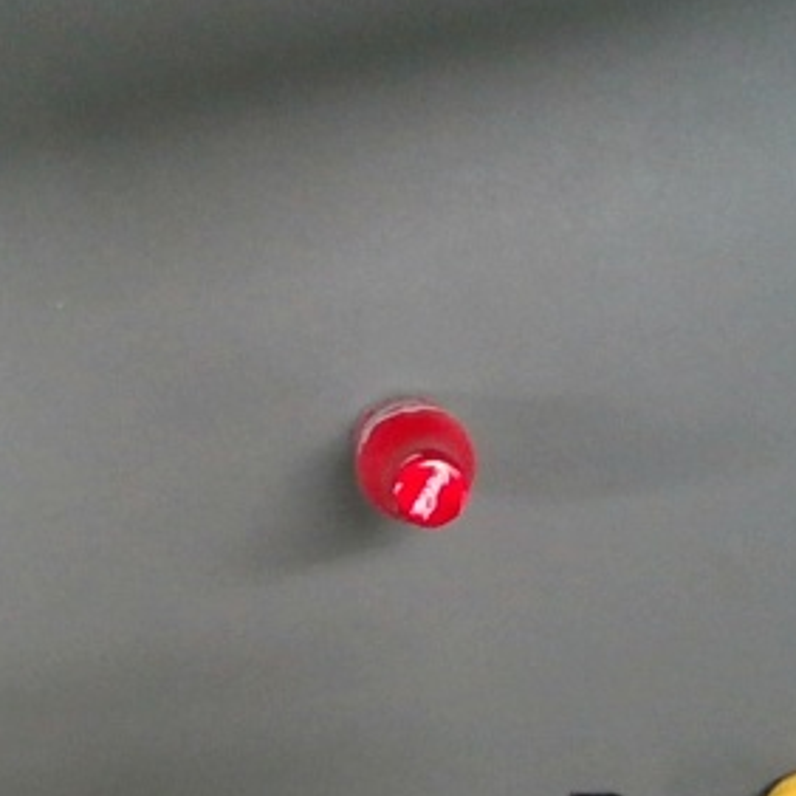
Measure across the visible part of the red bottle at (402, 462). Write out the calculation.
True size ~ 5.5 cm
Opposite edges: (357, 462), (475, 462)
Size in the image = 475 - 357 = 118 px
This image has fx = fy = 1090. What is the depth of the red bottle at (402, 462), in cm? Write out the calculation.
Distance from the camera = focal length * true size / size in the image = 1090 * 5.5 / 118 = 50.8 cm
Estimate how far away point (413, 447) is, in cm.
48.4
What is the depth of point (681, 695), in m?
0.604
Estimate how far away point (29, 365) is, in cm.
58.7
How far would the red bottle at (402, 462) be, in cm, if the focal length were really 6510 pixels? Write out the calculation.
Distance from the camera = focal length * true size / size in the image = 6510 * 5.5 / 118 = 303.4 cm
